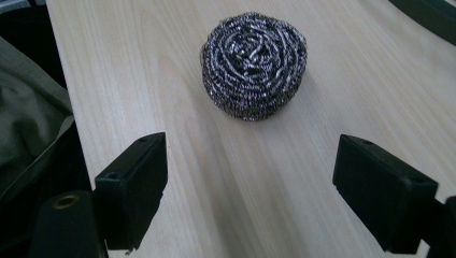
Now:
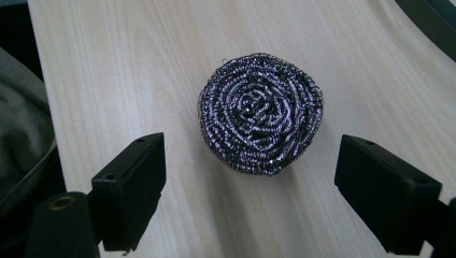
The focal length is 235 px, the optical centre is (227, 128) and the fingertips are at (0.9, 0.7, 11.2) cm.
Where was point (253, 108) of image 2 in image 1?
[248, 51]
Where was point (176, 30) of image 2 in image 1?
[177, 9]
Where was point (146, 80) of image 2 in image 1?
[152, 50]
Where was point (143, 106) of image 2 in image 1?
[150, 73]
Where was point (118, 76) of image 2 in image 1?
[127, 49]
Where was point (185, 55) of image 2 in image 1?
[185, 28]
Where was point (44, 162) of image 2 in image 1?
[53, 147]
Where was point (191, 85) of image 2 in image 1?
[192, 53]
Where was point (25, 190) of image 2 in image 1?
[34, 174]
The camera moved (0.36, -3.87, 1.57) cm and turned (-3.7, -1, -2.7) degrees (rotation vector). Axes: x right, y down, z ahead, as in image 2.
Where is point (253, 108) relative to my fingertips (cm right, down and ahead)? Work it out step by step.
In image 1: (248, 51)
Lens distortion: small
Without the rotation = (248, 51) rotated by (3.7, 1, 2.7) degrees = (257, 35)
Shift in y = 35 - 108 = -73 px
Pixels from centre = 35 - 128 = -93 px
Depth = (focal length × move down - pixels from centre × move ahead) / shift = (235 × (-3.87) - (-93) × 1.57) / (-73) = (-909.45 - (-146.01)) / (-73) = -763.44 / (-73) = 10.5 cm
Right of the camera = (x - centre x) × depth / focal length = (253 - 227) × 10.5 / 235 = 1.2 cm
Down from the camera = (y - centre y) × depth / focal length = (108 - 128) × 10.5 / 235 = -0.9 cm
Offset = (right, down, depth) - fingertips = (1.2, -0.9, 10.5) - (0.9, 0.7, 11.2) = (0.3, -1.6, -0.7) cm
Between the fingers? maybe
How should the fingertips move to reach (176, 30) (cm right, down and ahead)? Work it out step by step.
In image 1: (177, 9)
Lens distortion: small
Without the rotation = (177, 9) rotated by (3.7, 1, 2.7) degrees = (186, -13)
Shift in y = -13 - 30 = -43 px
Pixels from centre = -13 - 128 = -141 px
Depth = (focal length × move down - pixels from centre × move ahead) / shift = (235 × (-3.87) - (-141) × 1.57) / (-43) = (-909.45 - (-221.37)) / (-43) = -688.08 / (-43) = 16.0 cm
Right of the camera = (x - centre x) × depth / focal length = (176 - 227) × 16.0 / 235 = -3.5 cm
Down from the camera = (y - centre y) × depth / focal length = (30 - 128) × 16.0 / 235 = -6.7 cm
Offset = (right, down, depth) - fingertips = (-3.5, -6.7, 16.0) - (0.9, 0.7, 11.2) = (-4.4, -7.4, 4.8) cm
Between the fingers? no
